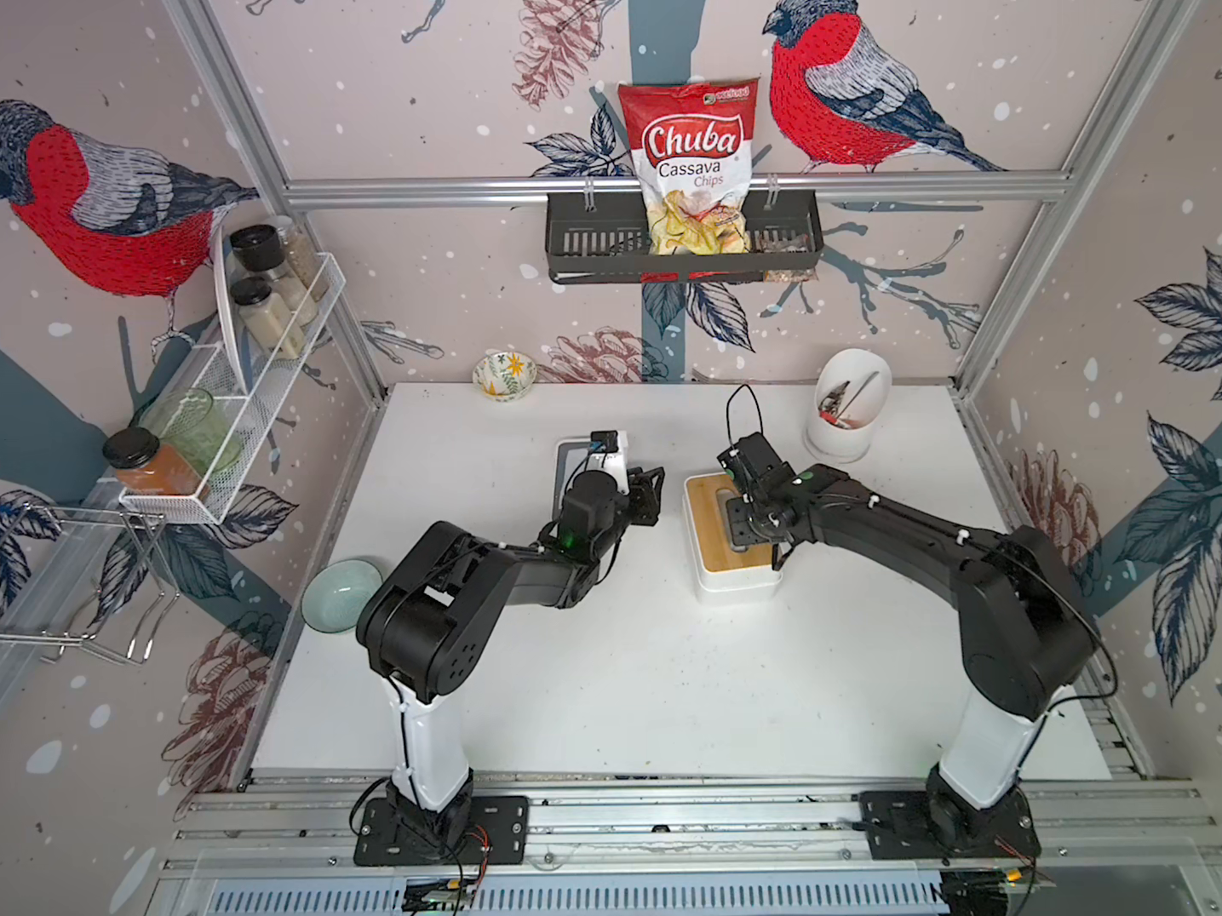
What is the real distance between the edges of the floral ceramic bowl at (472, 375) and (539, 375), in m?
0.13
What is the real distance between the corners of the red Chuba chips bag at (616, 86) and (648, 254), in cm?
21.6
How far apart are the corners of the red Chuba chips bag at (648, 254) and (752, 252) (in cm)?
15.0
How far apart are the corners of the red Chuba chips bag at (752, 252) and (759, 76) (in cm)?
22.1
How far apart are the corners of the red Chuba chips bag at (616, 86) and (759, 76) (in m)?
0.18
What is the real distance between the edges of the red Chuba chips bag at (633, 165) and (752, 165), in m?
0.16
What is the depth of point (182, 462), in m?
0.65
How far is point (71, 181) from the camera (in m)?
0.63
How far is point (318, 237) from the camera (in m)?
1.01
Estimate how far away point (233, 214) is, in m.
0.86
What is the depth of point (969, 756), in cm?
61.0
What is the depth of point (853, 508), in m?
0.61
